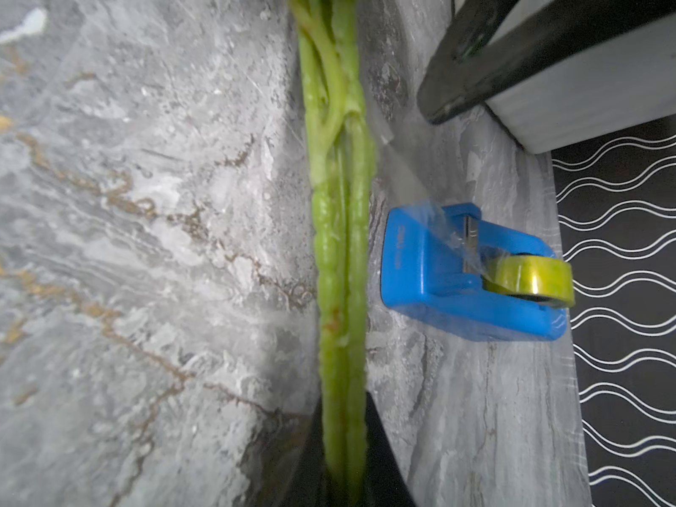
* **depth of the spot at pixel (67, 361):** 73 mm
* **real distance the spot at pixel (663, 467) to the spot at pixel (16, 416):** 508 mm
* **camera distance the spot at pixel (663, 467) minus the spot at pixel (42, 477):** 226 mm
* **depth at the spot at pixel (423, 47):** 195 mm
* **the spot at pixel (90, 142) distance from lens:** 80 mm
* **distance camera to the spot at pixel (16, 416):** 67 mm
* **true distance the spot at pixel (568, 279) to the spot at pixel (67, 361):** 201 mm
